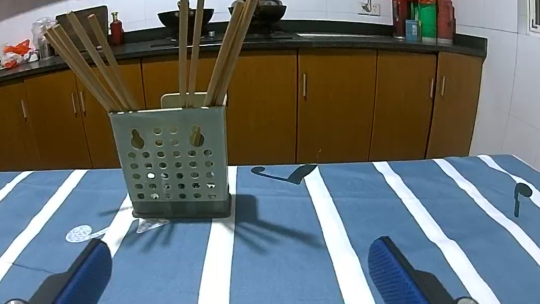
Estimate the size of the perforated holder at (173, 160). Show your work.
Actual size ≈ 16.0 cm
Opposite edges: (166, 94), (173, 217)
Apparent size = sqrt((173 - 166)^2 + (217 - 94)^2) = 123 px
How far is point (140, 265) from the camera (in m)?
0.314
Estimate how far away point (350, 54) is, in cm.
145.3
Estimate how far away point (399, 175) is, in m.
0.480
